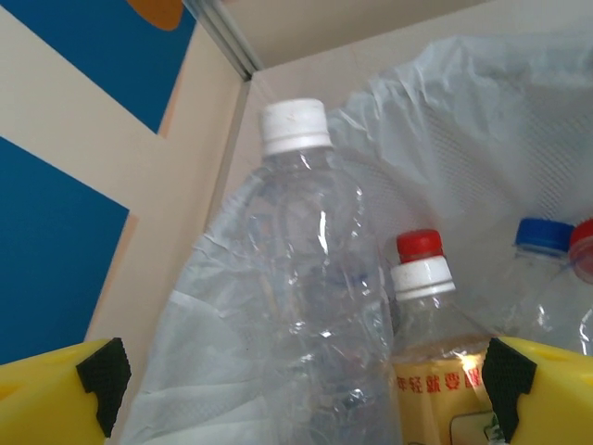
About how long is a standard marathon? About 42.2 kilometres
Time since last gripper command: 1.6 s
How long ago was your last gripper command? 1.6 s ago
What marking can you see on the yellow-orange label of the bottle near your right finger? It has a line of red Chinese characters printed across it.
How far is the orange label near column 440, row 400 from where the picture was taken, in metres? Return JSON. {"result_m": 0.156}
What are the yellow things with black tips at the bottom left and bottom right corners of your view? Your gripper's fingers
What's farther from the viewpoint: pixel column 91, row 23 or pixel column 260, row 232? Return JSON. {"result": "pixel column 91, row 23"}
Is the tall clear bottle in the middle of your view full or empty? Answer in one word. Empty
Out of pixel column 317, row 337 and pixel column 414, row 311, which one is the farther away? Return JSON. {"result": "pixel column 317, row 337"}
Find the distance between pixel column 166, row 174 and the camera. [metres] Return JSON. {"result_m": 0.540}
